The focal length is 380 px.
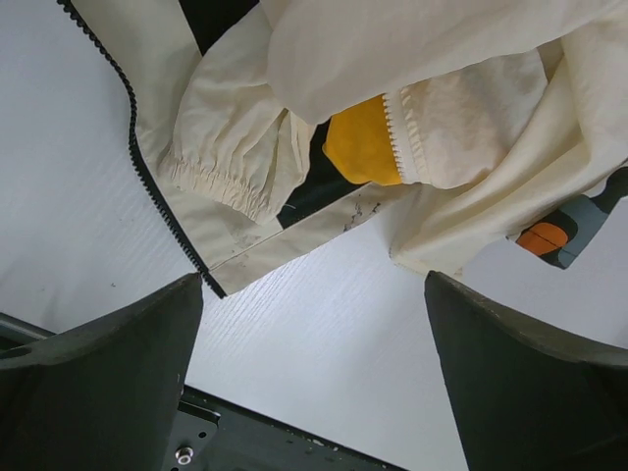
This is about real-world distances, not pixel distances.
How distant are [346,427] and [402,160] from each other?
28.9cm

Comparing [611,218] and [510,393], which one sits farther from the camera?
[611,218]

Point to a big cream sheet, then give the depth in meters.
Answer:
(442,59), 0.147 meters

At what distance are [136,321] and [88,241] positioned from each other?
177mm

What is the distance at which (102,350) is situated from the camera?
3.21 inches

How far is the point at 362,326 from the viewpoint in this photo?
13.47 inches

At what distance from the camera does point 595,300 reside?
0.445 m

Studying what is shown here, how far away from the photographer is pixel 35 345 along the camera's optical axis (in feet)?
0.274

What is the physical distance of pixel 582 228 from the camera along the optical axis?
0.213 meters

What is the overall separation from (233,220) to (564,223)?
20.4cm

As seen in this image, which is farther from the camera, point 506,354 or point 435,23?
point 435,23

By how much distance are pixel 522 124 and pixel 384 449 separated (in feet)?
1.200

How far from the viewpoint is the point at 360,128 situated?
0.757 feet

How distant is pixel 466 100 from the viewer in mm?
193

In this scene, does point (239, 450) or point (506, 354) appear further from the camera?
point (239, 450)

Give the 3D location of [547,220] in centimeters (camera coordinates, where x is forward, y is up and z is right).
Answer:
(21.9, 1.1, 13.2)

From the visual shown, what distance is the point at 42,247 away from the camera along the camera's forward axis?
236mm

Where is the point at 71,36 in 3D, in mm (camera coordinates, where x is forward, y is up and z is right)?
(201, 107, -130)
